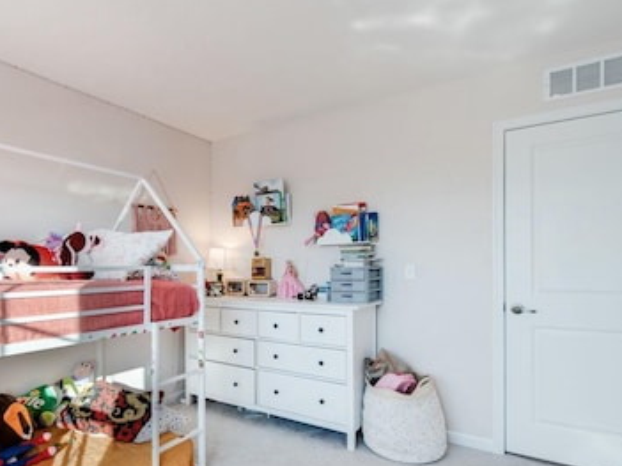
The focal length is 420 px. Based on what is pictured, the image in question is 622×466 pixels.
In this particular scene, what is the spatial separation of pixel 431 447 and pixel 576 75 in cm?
229

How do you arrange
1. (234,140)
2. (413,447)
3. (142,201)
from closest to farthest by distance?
(413,447), (142,201), (234,140)

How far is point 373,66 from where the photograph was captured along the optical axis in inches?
109

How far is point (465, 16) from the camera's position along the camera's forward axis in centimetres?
234

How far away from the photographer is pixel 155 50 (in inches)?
92.0

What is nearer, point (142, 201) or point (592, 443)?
point (592, 443)

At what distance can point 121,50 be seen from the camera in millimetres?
2295

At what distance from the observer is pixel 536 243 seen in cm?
280

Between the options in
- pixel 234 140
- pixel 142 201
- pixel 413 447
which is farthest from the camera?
pixel 234 140

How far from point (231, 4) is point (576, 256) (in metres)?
2.31

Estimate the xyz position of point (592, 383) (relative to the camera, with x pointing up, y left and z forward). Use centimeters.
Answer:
(-87, -153, 263)

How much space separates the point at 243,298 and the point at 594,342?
220 centimetres

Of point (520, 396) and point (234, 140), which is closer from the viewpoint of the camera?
point (520, 396)

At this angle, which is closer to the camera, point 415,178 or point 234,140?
point 415,178

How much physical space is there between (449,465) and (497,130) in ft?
6.72

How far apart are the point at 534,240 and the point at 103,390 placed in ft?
9.09

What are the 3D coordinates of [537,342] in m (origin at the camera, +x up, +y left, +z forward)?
(-0.68, -1.30, 2.75)

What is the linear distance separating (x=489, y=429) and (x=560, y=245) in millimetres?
1204

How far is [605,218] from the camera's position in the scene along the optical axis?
267 cm

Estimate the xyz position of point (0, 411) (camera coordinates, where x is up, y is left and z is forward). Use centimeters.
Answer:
(-94, 163, 188)

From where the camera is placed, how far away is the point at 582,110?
276 cm

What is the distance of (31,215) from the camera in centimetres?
237

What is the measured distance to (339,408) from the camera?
108 inches
